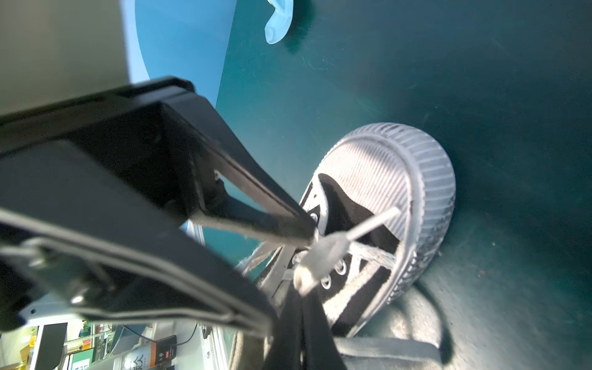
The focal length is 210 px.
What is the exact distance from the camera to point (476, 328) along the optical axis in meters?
0.11

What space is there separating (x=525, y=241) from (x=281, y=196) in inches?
4.57

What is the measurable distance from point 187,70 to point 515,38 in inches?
25.63

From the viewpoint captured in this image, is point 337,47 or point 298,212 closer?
point 298,212

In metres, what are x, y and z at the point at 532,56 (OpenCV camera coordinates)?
(0.115, -0.051, 0.101)

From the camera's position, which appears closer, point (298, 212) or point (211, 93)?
point (298, 212)

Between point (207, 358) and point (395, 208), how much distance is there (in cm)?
55.0

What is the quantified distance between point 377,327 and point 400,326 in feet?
0.06

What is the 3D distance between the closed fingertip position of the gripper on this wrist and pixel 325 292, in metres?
0.05

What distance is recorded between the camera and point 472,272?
11.2 cm

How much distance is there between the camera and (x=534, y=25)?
0.333 feet

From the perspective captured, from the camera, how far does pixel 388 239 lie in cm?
11.0

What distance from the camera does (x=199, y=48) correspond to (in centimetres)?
55.8

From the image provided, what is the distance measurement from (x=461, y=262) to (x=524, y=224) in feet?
0.11

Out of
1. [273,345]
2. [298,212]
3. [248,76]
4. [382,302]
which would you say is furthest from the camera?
[248,76]

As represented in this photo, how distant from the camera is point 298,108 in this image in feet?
0.84

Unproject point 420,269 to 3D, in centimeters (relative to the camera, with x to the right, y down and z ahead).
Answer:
(7.2, 5.5, 12.2)

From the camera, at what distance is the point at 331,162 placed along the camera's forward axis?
15.0 centimetres

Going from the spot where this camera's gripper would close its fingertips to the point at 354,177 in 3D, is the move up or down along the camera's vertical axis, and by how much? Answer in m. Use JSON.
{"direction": "up", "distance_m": 0.046}

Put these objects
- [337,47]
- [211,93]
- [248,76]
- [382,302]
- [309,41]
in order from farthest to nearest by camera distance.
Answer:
[211,93] → [248,76] → [309,41] → [337,47] → [382,302]

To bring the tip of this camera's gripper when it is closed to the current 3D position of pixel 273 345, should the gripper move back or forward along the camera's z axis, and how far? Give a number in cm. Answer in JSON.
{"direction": "back", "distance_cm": 3.4}

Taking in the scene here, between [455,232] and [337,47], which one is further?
[337,47]

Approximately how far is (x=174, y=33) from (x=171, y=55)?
4.8cm

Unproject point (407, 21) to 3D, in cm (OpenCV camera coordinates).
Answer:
(8.1, -10.2, 15.4)

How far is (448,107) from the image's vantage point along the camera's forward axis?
5.05 inches

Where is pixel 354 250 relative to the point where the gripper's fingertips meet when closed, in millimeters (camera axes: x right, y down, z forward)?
(34, -7, 26)

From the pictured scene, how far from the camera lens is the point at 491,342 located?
10.4 cm
